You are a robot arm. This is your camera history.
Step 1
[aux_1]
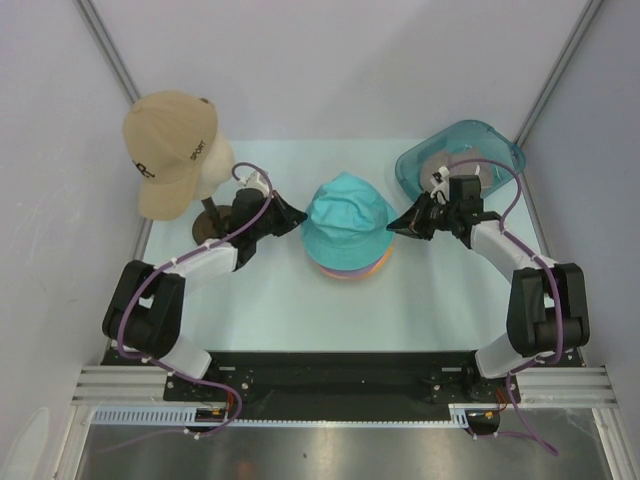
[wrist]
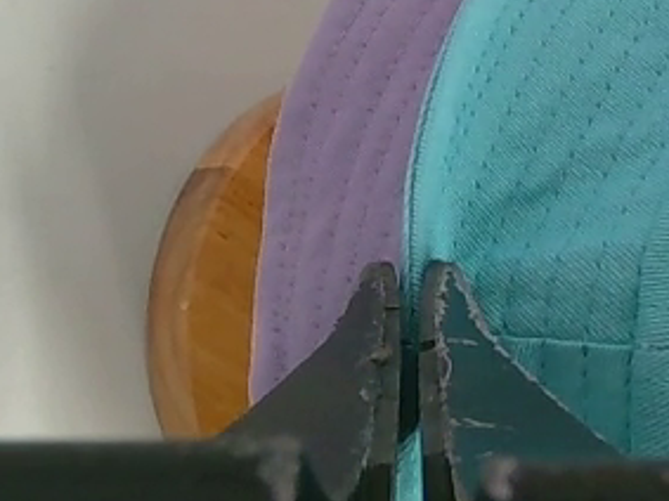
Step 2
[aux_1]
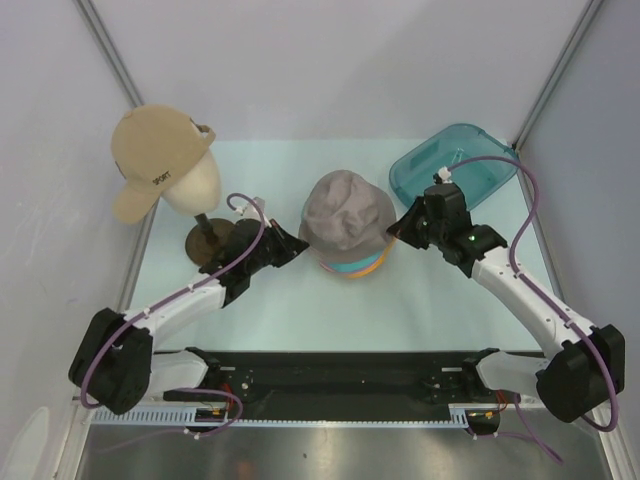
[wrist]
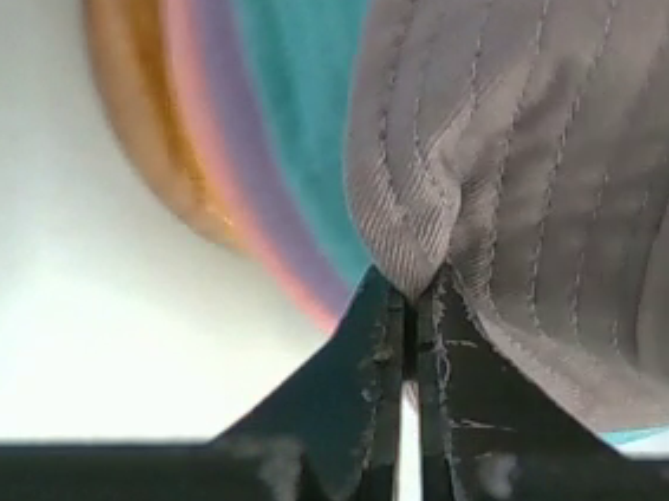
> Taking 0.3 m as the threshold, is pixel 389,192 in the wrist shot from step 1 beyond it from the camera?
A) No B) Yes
A
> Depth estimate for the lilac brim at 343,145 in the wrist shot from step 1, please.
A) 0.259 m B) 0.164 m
B
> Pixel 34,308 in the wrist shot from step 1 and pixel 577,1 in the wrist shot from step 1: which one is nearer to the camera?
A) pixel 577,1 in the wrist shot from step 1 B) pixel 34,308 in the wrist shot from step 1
A
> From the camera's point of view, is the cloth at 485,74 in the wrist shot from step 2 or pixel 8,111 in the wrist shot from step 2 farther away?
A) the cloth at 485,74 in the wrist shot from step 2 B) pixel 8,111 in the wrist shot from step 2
B
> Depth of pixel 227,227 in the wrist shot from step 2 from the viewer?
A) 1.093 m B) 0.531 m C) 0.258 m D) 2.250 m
C
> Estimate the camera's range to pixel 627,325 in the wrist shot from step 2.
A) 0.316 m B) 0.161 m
B
